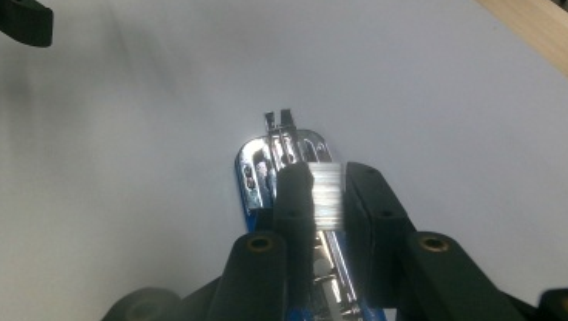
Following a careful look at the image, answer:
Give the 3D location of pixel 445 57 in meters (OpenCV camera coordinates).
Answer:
(0.127, -0.081, 0.260)

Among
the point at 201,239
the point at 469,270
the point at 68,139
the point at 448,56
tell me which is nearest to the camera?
the point at 469,270

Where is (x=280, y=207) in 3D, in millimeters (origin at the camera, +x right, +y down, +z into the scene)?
(-1, 11, 80)

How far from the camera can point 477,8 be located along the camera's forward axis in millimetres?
294

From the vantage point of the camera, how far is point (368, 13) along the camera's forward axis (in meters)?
0.295

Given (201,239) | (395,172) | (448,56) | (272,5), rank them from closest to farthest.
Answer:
(201,239) → (395,172) → (448,56) → (272,5)

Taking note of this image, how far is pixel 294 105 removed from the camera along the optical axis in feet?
0.777

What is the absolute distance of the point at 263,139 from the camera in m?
0.199

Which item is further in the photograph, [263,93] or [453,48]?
[453,48]

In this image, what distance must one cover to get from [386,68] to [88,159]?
0.217m

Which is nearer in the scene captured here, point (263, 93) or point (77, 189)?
point (77, 189)

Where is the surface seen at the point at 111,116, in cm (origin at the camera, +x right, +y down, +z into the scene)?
(-11.9, -3.0, 23.6)

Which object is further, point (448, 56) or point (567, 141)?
point (448, 56)

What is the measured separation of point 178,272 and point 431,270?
0.480ft

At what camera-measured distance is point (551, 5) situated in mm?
327

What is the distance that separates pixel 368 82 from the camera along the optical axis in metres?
0.247

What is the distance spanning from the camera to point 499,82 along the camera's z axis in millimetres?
243

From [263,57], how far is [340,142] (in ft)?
0.325

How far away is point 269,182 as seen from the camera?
0.181 m

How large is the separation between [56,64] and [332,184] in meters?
0.271

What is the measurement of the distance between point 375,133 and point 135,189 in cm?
15.5

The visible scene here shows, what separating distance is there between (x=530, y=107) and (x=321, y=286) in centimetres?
20.2

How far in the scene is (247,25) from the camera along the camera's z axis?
11.38 inches
